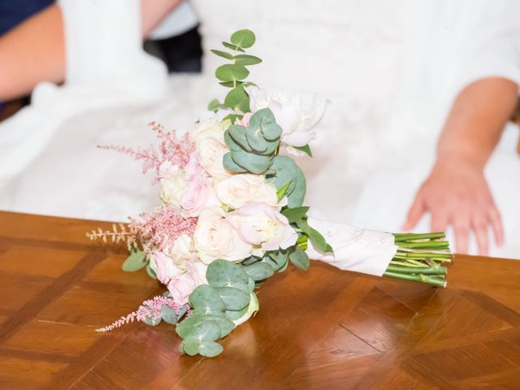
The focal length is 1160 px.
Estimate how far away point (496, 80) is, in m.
1.809
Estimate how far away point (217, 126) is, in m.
1.306
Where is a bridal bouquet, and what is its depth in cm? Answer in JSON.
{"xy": [236, 210], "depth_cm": 125.9}
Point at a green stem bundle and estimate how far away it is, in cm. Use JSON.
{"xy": [421, 258], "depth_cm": 138.2}
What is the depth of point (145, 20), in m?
2.052
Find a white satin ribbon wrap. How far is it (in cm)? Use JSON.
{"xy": [354, 247], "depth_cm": 137.5}
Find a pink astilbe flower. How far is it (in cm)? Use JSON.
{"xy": [165, 151], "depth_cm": 131.0}
